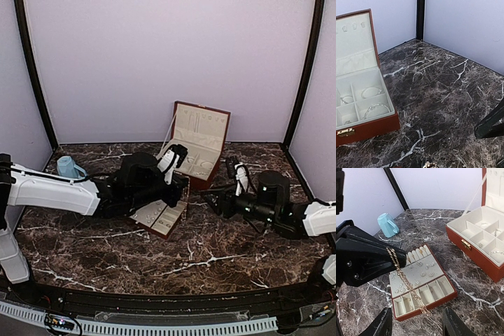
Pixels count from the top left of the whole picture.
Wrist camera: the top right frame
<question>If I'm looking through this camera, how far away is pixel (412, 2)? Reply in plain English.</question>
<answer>About 24.3in from the camera.</answer>
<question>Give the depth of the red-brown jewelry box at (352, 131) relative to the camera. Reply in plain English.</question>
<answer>I'd estimate 9.7in.</answer>
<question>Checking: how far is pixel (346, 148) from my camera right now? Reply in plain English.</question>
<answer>Depth: 10.4in.</answer>
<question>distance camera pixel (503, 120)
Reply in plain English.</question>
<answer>Pixel (503, 120) sits about 13.0in away.</answer>
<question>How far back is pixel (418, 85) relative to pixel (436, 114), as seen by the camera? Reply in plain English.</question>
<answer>Roughly 3.2in farther from the camera.</answer>
